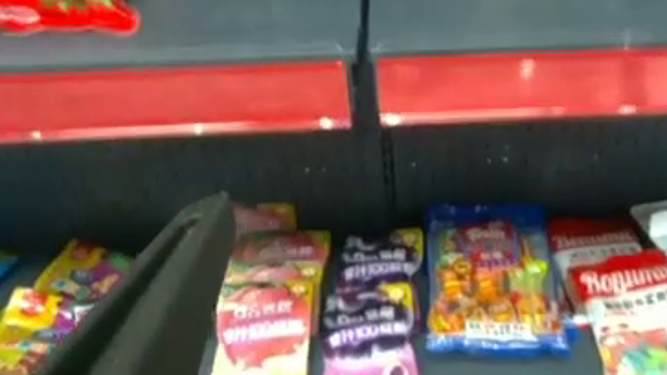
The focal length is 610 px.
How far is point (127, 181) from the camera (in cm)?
79.6
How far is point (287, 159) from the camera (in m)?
0.775
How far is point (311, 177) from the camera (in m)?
0.796
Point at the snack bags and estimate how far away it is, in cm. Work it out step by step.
Pixel: (476, 280)
Opposite edges: (427, 280), (553, 280)
Apparent span = 553 − 427 = 126 px
Real span ≈ 15.2 cm
Distance = focal length × real span ÷ apparent span = 610 × 15.2 ÷ 126 = 73.6 cm
